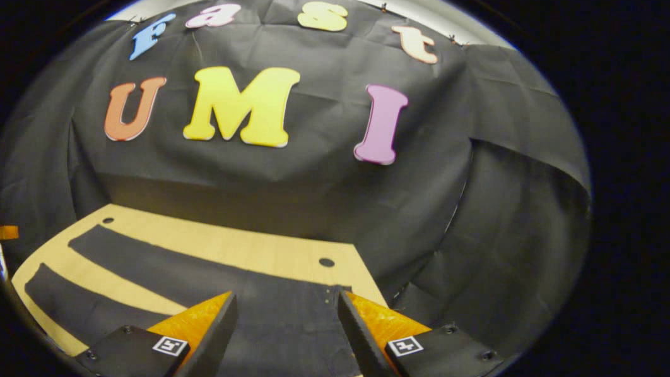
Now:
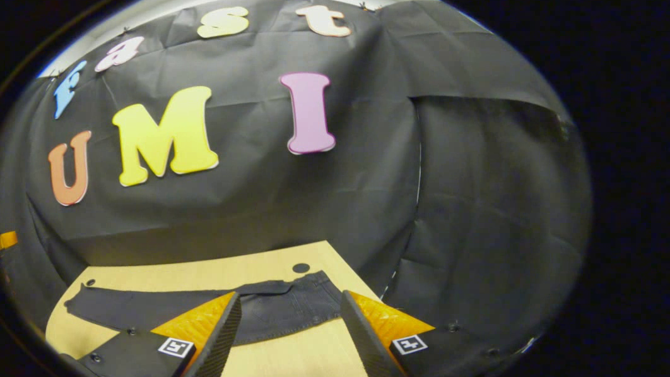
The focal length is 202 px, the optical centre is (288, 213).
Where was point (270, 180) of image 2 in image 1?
[328, 174]
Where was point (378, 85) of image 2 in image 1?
[446, 119]
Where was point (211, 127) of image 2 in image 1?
[289, 110]
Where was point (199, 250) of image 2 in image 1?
[234, 219]
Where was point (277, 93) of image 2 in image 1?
[359, 98]
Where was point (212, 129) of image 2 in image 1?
[290, 112]
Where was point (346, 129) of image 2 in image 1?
[407, 150]
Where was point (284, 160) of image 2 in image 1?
[347, 161]
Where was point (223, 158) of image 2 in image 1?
[292, 141]
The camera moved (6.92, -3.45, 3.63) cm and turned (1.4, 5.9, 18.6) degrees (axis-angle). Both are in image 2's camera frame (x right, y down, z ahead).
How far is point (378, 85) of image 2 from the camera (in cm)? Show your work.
Match in image 1: (446, 119)
Lens distortion: too large to triangulate
Depth ≈ 55.1 cm
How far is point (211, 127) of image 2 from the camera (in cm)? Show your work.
Match in image 1: (289, 110)
Lens distortion: too large to triangulate
Depth ≈ 51.7 cm
